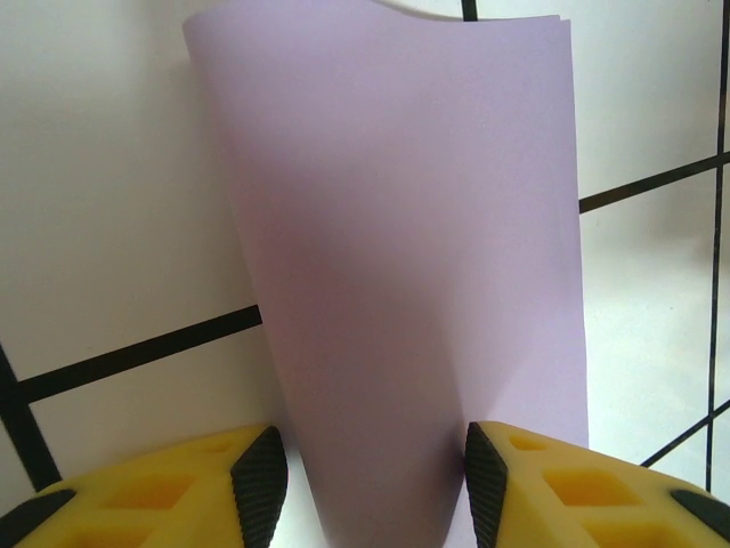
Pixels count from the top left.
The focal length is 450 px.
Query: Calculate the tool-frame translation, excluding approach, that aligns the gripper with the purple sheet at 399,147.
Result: Move 0.2 in right and 2.2 in up.
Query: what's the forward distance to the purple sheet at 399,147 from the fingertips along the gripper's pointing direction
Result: That'd be 0.8 in.
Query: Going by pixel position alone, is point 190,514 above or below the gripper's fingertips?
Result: Point 190,514 appears below the gripper's fingertips in the photo.
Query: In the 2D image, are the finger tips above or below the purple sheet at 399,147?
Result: The finger tips appear below the purple sheet at 399,147 in the 2D image.
